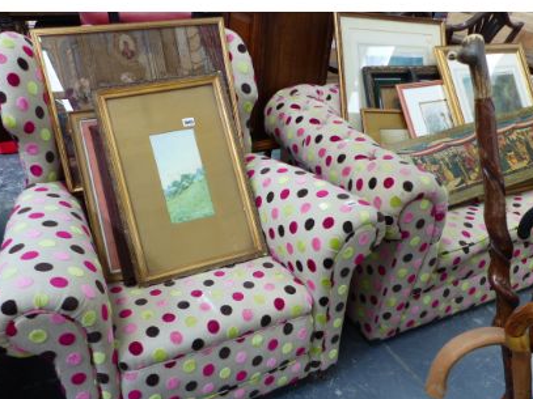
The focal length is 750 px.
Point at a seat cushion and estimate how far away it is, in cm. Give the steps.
Location: (207, 332)
Edges: (121, 364), (309, 296)
Size in the image = √((309 - 121)² + (364 - 296)²) = 200 px
Physical size ≈ 50.5 cm
Distance = focal length × physical size / size in the image = 750 × 50.5 / 200 = 189.4 cm
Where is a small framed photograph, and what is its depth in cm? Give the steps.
Location: (178, 177)
Edges: (152, 83), (204, 268)
Size in the image = √((204 - 152)² + (268 - 83)²) = 192 px
Physical size ≈ 54.2 cm
Distance = focal length × physical size / size in the image = 750 × 54.2 / 192 = 211.7 cm
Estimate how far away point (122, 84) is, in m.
2.107
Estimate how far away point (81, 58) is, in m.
2.089
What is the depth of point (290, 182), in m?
2.104
